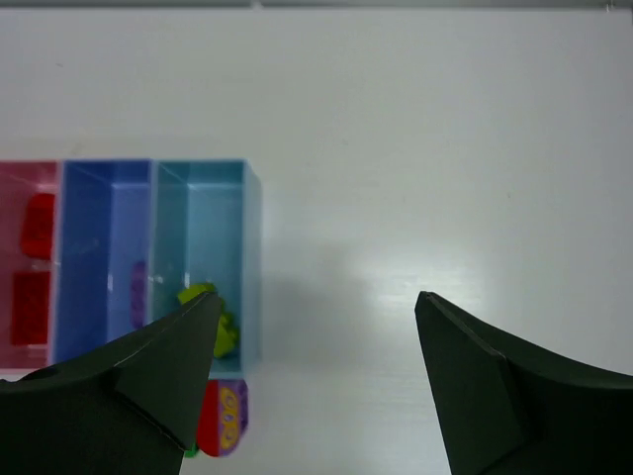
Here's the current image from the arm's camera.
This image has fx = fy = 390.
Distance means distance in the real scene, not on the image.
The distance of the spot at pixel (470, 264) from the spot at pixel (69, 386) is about thirty-five centimetres.
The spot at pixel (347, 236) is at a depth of thirty-seven centimetres.
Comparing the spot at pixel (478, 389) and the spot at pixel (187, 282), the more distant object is the spot at pixel (187, 282).
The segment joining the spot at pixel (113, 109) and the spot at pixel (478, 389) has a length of forty-two centimetres.
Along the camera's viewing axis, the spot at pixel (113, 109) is thirty-eight centimetres out.
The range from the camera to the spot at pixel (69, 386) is six centimetres.
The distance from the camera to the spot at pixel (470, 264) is thirty-six centimetres.
